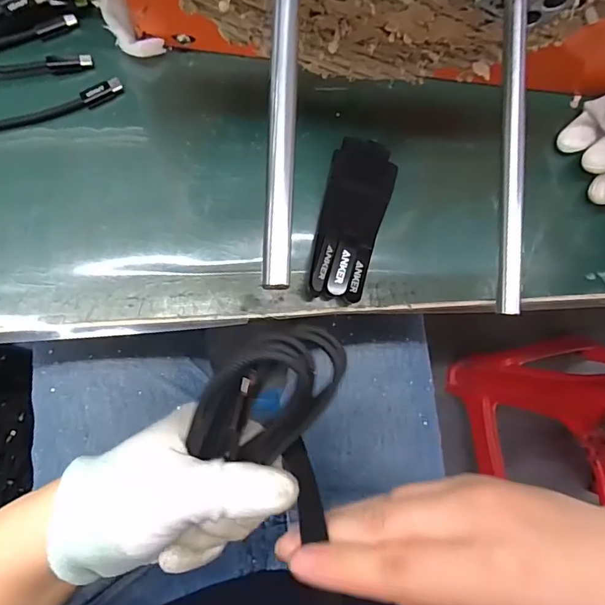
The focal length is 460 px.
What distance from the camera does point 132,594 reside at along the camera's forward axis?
0.37 metres

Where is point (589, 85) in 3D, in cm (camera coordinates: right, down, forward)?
(20.0, -15.1, 33.3)

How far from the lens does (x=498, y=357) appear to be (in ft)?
3.30

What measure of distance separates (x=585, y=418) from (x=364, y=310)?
70.5cm

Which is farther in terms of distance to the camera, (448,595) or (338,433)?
(338,433)

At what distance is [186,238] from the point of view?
0.948 feet

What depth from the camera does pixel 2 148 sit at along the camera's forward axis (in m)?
0.28

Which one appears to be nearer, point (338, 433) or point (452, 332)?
point (338, 433)

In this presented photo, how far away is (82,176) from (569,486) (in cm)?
131.6

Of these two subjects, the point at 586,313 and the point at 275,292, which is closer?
the point at 275,292

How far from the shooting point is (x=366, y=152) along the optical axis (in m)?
0.29

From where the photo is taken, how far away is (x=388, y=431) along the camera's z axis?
479 mm

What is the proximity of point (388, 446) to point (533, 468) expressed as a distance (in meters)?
1.01

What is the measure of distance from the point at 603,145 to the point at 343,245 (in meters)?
0.19

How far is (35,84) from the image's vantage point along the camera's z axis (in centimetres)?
28.7

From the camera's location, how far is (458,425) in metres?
1.08

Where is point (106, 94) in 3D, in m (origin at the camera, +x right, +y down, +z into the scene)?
(-0.123, -0.131, 0.285)

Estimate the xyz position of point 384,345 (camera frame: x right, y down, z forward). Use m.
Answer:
(0.091, 0.048, 0.522)

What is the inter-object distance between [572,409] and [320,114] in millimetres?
768

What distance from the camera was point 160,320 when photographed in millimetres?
280

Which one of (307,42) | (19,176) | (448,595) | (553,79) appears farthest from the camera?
(553,79)

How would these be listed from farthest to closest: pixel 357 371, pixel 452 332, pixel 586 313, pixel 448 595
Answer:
pixel 452 332 → pixel 586 313 → pixel 357 371 → pixel 448 595

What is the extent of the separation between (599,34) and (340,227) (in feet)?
0.71
